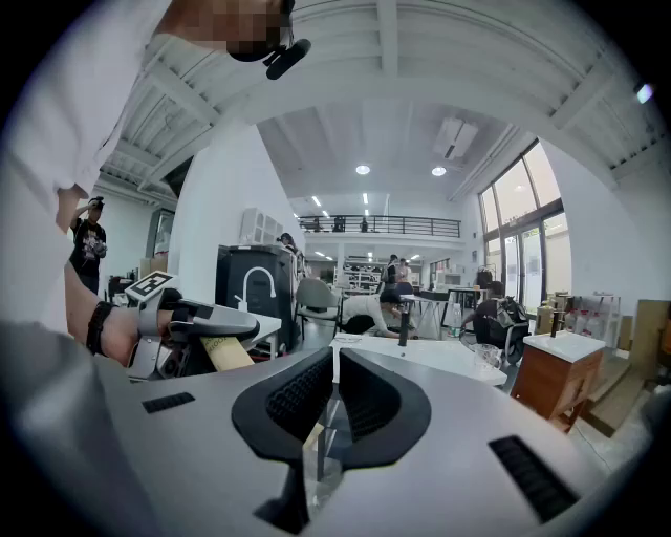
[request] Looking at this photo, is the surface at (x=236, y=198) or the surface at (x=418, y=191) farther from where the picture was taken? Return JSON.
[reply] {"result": "surface at (x=418, y=191)"}
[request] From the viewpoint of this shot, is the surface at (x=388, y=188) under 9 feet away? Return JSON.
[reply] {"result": false}
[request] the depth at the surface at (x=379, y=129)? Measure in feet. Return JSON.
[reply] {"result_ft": 12.2}
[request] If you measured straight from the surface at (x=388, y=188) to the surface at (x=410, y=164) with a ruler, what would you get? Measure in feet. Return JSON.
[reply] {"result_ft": 4.5}
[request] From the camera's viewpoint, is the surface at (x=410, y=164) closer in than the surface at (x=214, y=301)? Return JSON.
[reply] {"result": false}
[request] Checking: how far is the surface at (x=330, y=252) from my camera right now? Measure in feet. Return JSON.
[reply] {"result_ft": 20.7}
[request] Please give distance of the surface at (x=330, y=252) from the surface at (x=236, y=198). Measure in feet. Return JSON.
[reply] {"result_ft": 14.4}
